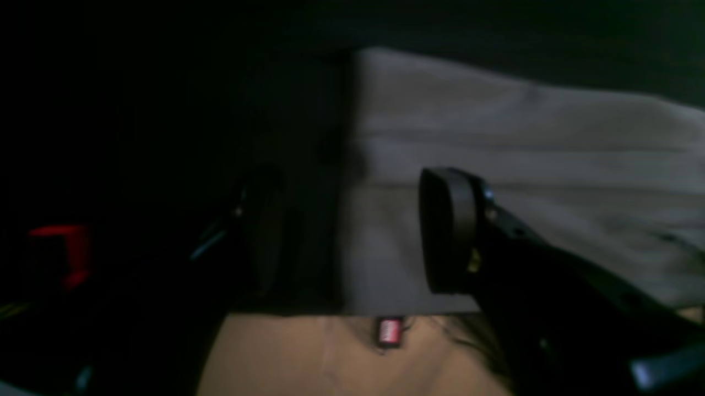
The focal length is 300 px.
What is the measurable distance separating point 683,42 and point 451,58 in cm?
23.6

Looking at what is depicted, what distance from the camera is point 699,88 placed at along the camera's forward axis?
0.932 ft

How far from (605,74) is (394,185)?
218 mm

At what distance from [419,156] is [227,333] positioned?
21.6 centimetres

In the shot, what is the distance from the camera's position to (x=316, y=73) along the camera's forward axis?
0.748 ft

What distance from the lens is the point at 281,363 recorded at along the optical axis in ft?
0.840

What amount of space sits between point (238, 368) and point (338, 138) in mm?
210

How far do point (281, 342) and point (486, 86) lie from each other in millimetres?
278

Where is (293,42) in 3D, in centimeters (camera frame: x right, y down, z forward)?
(-4.8, -11.9, 22.2)

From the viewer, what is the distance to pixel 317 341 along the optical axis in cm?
25.9

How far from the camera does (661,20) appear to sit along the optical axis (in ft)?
0.879

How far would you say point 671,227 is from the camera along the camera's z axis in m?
0.298

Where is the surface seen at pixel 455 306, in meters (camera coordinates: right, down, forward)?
(0.088, 0.096, 0.270)

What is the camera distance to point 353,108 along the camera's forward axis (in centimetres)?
23.6

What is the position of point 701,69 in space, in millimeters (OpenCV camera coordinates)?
(333, -128, 282)

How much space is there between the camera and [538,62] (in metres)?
0.255

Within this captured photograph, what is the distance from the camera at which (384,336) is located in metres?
0.267

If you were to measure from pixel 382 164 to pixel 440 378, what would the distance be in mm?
209
